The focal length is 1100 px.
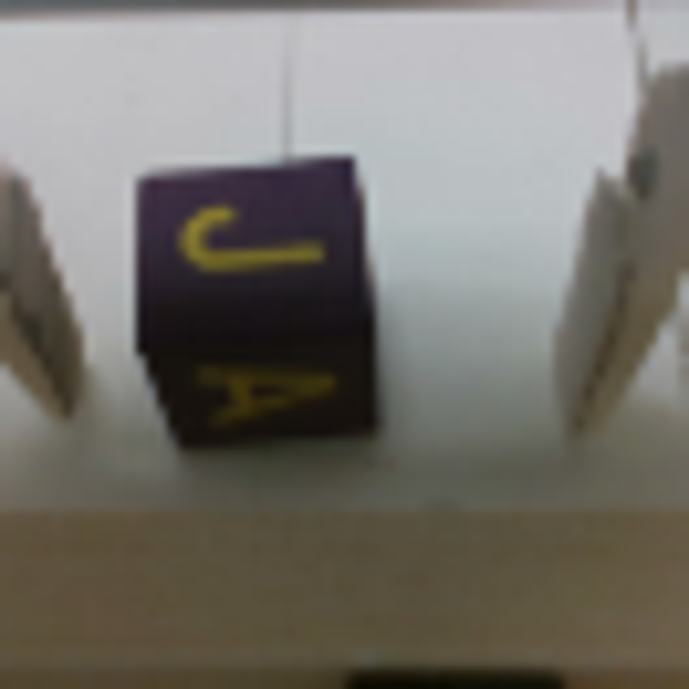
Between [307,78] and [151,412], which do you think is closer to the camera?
[151,412]

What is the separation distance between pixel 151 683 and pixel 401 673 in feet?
0.08

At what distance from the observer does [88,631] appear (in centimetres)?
10.1

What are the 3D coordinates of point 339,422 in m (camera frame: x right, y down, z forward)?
(-0.001, 0.013, 0.175)

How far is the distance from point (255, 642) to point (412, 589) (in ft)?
0.05

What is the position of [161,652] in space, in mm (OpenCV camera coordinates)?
(-17, 28, 100)

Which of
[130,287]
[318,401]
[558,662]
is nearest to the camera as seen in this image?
[558,662]

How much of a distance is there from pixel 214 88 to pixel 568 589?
159 millimetres

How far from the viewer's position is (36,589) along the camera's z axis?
0.10m

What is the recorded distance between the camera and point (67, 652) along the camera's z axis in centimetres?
10.1

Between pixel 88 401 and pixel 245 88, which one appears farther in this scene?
pixel 245 88

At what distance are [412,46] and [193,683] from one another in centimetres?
16.3

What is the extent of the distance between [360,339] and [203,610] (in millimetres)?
58

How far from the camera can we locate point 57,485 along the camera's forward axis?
187 millimetres

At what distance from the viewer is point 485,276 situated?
203 mm

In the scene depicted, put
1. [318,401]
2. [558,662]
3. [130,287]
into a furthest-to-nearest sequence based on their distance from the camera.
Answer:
[130,287] > [318,401] > [558,662]

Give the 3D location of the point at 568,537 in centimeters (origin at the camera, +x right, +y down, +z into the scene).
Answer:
(2.1, 1.8, 10.4)

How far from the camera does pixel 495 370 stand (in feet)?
0.63

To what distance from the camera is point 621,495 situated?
0.18 m

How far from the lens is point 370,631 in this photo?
3.93 inches

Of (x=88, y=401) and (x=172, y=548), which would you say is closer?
(x=172, y=548)

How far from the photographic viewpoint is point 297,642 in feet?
0.33

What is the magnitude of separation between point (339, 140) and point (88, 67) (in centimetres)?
5.7
